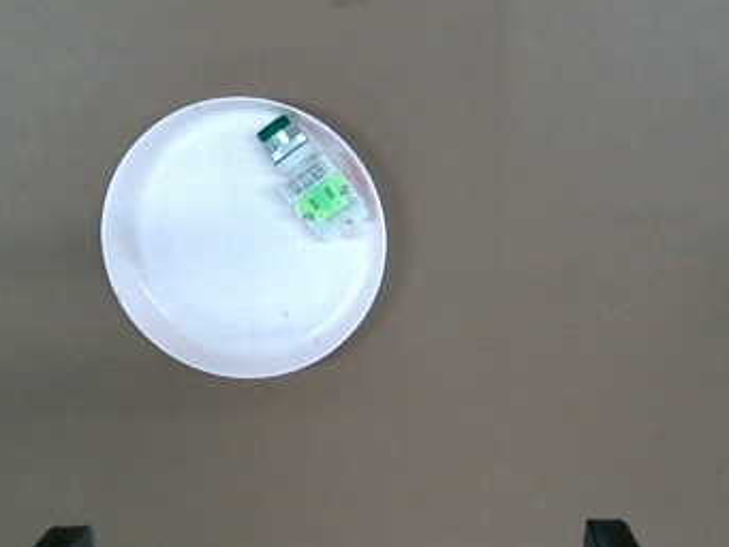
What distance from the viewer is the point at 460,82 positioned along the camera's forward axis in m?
0.528

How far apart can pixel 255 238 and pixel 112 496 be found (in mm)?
219

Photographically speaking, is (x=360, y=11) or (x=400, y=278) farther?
(x=400, y=278)

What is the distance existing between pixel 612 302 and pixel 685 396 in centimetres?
8.5

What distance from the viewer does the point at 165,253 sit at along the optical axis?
1.844 ft

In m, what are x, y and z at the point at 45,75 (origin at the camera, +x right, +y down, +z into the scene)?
(-0.209, -0.130, 0.544)

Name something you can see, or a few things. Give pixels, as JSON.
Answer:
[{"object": "green-and-clear component", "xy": [306, 174]}]

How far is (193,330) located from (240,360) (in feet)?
0.126

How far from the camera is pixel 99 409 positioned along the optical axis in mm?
595

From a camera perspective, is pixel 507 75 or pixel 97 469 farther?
pixel 97 469

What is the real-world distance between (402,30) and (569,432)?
296 mm

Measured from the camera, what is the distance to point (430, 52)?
52.4 cm

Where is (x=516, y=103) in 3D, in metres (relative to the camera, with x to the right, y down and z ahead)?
(0.099, -0.110, 0.529)

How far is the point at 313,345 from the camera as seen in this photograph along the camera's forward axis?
56.3 centimetres

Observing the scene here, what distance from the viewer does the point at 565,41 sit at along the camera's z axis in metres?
0.518

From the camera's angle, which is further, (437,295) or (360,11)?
(437,295)

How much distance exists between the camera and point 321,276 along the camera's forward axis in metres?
0.558

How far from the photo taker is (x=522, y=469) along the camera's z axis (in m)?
0.585
